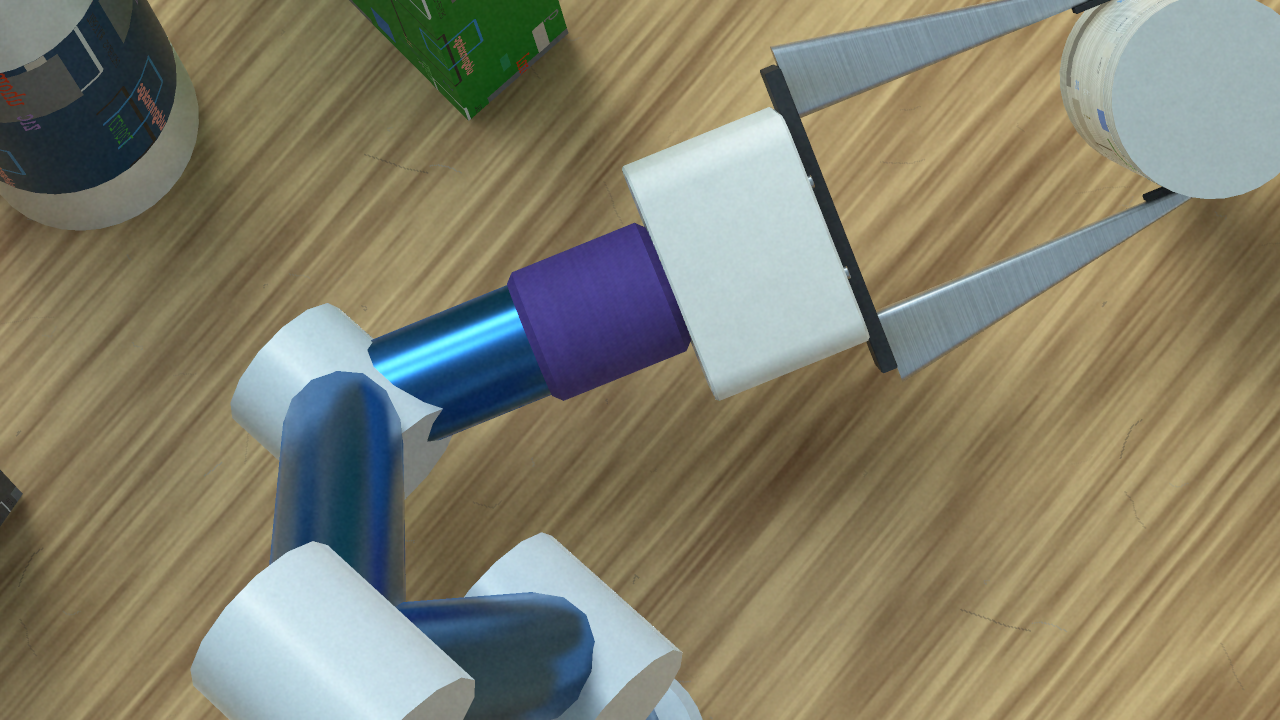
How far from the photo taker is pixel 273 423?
4.175 feet

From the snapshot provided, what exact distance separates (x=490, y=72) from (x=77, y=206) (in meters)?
0.166

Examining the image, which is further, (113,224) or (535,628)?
(113,224)

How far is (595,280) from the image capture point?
126.7 cm

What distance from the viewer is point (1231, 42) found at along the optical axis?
1217mm

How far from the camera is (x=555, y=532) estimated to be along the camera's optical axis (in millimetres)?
1381

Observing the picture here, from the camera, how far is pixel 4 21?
1260 mm

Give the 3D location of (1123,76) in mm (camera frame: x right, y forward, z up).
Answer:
(159, 1216, 93)

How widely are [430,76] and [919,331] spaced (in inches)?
9.80

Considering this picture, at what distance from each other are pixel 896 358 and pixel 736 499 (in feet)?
0.372

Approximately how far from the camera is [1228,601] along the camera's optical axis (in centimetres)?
134.7

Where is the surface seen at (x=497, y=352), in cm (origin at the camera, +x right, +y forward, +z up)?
(-4.9, 126.9, 0.3)

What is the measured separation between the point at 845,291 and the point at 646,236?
0.071 metres

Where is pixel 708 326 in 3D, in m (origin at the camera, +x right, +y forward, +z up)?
(0.023, 1.266, 0.011)

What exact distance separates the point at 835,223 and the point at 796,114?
0.132ft

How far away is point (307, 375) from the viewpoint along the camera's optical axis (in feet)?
4.156

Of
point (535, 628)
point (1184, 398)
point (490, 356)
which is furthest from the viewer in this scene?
point (1184, 398)

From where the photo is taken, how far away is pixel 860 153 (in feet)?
4.648

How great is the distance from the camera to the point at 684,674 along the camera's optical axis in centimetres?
135.9

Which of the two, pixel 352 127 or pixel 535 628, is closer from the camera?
pixel 535 628

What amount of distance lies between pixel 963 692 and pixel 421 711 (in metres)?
0.390

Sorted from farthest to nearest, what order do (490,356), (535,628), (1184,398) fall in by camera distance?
(1184,398), (490,356), (535,628)
